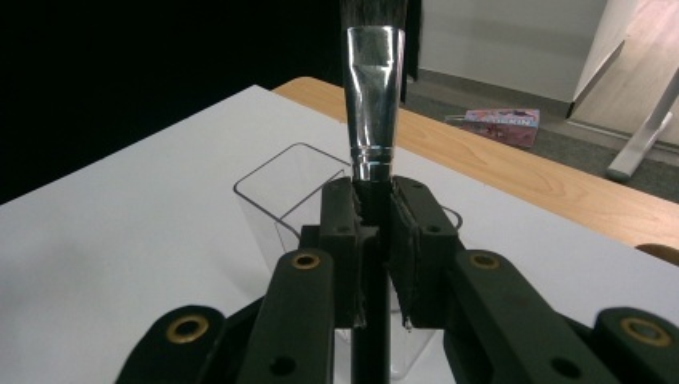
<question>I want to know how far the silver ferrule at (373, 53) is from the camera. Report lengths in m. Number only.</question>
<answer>0.089</answer>
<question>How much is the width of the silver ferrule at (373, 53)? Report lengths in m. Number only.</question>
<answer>0.014</answer>
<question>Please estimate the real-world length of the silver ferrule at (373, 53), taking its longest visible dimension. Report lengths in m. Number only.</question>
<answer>0.040</answer>
